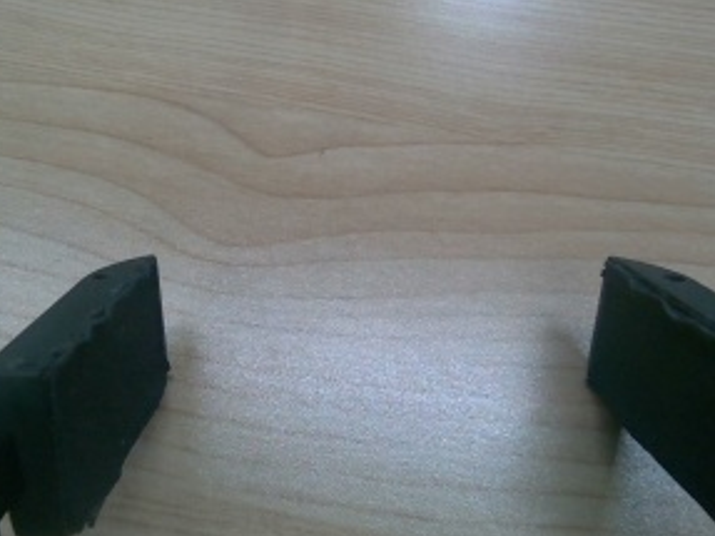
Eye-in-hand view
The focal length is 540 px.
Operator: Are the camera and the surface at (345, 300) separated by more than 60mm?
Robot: yes
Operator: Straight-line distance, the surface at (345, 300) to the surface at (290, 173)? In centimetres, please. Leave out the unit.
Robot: 3.4
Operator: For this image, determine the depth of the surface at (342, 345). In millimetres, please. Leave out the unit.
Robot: 106
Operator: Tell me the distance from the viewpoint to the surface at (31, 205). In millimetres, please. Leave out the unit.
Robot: 117
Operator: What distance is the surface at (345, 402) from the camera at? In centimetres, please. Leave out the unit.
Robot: 10.1
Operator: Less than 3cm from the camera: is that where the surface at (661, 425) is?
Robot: no
